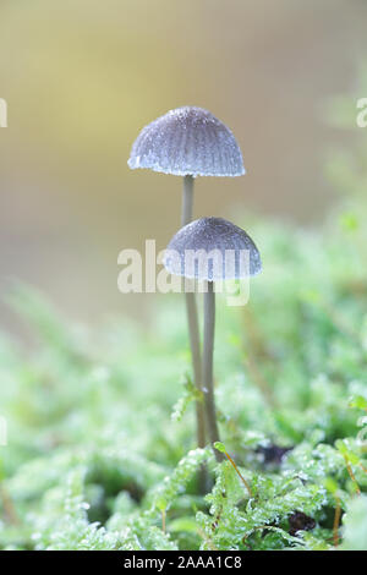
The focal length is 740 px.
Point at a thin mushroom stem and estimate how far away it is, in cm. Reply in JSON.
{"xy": [193, 319], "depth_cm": 9.6}
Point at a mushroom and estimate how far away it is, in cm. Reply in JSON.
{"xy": [189, 160], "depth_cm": 8.5}
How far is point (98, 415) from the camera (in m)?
0.134
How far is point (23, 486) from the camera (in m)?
0.114
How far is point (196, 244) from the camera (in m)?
0.085
